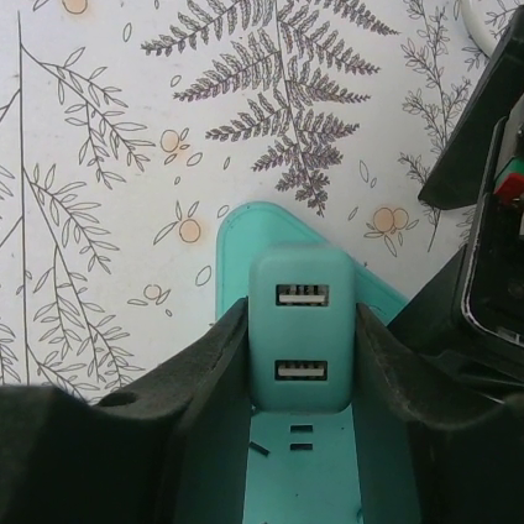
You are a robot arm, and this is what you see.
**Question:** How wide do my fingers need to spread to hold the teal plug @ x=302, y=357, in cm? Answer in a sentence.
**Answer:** Edge to edge, the teal plug @ x=302, y=357 spans 2.5 cm.

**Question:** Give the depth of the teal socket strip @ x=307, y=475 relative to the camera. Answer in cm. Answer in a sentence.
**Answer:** The estimated depth of the teal socket strip @ x=307, y=475 from the camera is 16.2 cm.

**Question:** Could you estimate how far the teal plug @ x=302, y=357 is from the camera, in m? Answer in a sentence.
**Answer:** The depth of the teal plug @ x=302, y=357 is 0.115 m.

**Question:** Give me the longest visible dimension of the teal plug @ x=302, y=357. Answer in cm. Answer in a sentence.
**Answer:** The actual length of the teal plug @ x=302, y=357 is close to 4.0 cm.

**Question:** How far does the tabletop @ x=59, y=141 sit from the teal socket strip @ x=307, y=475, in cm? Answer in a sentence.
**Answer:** The direct distance between the teal socket strip @ x=307, y=475 and the tabletop @ x=59, y=141 works out to 14.3 cm.

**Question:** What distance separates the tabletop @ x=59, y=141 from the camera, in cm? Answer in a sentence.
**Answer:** Measured from the camera, the tabletop @ x=59, y=141 is 17.0 cm away.

